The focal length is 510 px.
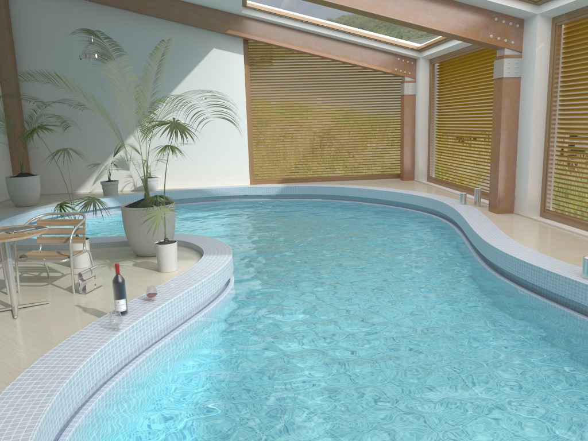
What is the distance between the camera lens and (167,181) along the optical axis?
13.0 m

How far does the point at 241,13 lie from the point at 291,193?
4.39m

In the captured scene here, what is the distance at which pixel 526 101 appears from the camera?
795cm

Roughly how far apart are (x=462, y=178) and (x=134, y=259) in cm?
1391

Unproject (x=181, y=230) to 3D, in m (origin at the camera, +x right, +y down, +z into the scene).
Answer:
(-2.03, 0.18, 9.20)

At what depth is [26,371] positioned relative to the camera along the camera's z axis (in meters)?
3.29

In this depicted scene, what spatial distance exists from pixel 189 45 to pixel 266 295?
349 inches

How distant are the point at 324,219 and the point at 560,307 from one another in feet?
17.6

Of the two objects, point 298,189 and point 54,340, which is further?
point 298,189

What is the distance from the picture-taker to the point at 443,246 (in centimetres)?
748

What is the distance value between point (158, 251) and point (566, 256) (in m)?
4.62

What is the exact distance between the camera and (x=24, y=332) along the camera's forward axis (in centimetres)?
412

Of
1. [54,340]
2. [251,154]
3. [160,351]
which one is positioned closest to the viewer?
[54,340]

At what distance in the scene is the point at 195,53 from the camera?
12523 mm

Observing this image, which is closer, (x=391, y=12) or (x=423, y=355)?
(x=423, y=355)

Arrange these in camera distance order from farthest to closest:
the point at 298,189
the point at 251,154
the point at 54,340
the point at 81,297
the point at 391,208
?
the point at 251,154, the point at 298,189, the point at 391,208, the point at 81,297, the point at 54,340

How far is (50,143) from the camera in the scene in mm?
12576

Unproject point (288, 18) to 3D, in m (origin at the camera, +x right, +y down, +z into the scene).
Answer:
(-0.13, -4.74, 11.93)

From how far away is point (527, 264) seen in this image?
5.38m

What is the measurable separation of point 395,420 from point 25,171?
466 inches

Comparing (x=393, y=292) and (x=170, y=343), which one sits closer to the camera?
(x=170, y=343)

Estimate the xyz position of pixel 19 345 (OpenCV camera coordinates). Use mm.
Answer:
(-2091, 952, 3883)

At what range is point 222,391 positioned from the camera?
362 cm
